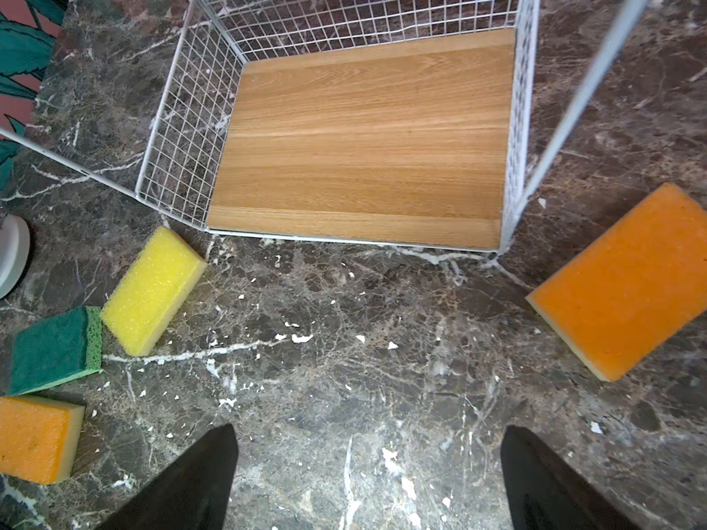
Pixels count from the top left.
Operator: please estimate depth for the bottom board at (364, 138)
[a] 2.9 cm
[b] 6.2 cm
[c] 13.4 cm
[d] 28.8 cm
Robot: [d]
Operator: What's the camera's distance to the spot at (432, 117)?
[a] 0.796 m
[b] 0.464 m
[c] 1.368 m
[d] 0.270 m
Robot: [d]
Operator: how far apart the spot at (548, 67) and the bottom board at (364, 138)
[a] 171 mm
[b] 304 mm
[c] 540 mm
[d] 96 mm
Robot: [a]
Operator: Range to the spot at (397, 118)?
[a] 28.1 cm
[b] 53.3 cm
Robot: [a]
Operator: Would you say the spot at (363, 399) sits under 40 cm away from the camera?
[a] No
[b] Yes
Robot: [b]
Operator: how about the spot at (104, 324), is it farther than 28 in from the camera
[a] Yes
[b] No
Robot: [b]
